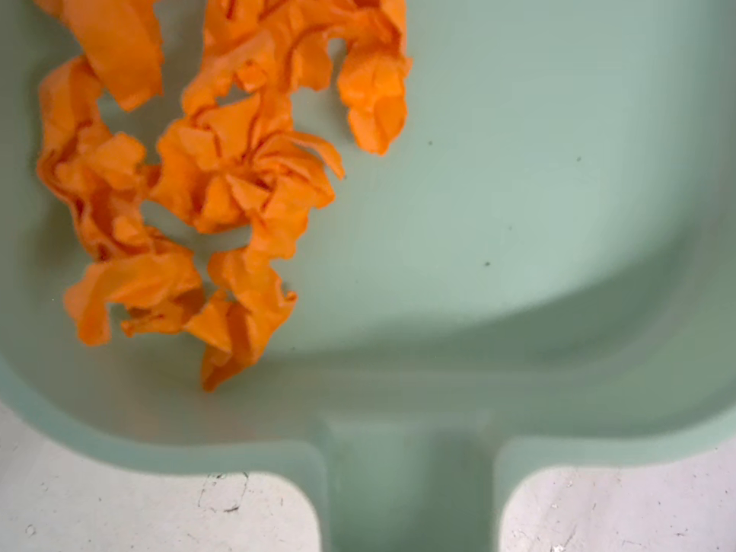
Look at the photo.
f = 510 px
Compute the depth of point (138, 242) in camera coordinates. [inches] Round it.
4 in

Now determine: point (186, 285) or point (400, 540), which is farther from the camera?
Point (186, 285)

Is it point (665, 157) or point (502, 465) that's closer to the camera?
Point (502, 465)

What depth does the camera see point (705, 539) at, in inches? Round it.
11 in

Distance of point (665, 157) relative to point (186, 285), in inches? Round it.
4 in

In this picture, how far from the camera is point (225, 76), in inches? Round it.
4 in

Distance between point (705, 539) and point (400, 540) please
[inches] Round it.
12 in

